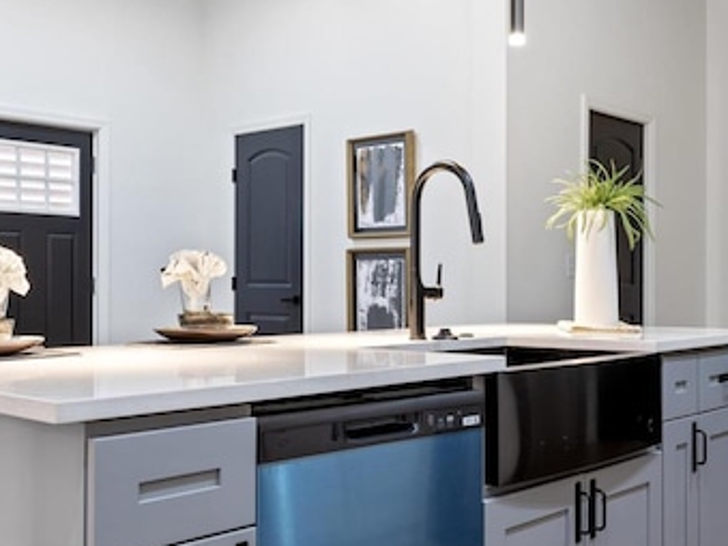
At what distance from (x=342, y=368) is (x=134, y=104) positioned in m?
4.62

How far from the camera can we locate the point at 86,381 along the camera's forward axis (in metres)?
1.53

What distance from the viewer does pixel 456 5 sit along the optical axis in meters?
4.79

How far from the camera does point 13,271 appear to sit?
6.77 feet

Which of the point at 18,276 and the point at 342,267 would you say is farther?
the point at 342,267

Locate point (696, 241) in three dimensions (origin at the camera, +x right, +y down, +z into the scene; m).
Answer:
(2.11, -0.20, 5.88)

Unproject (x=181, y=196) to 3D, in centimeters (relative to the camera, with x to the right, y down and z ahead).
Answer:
(-121, -50, 624)

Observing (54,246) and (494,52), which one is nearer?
(494,52)

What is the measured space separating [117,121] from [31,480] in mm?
4787

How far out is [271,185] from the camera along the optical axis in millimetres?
5906

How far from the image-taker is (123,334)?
19.6ft

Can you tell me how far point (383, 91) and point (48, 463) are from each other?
406 cm

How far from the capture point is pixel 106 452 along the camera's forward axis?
4.31 feet

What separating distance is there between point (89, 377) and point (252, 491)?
35 centimetres

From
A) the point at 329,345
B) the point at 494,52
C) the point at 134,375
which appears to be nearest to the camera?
the point at 134,375

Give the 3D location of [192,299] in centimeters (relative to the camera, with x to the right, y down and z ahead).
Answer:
(-47, 7, 255)

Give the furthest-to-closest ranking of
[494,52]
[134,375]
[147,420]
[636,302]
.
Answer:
[636,302] > [494,52] > [134,375] > [147,420]

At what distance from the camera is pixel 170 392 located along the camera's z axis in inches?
54.9

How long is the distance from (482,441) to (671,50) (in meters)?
4.39

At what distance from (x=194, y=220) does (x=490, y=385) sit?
459 centimetres

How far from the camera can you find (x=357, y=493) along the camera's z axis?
1672mm

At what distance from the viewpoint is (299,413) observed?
1587mm

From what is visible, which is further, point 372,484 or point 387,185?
point 387,185
